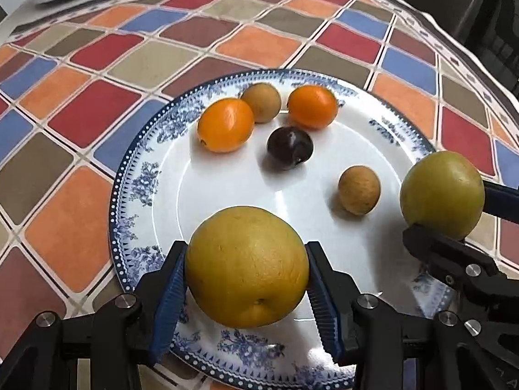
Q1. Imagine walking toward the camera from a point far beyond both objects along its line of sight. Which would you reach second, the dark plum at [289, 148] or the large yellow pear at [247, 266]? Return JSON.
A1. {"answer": "the large yellow pear"}

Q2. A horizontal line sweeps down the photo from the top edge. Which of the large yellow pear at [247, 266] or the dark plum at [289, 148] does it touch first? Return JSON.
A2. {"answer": "the dark plum"}

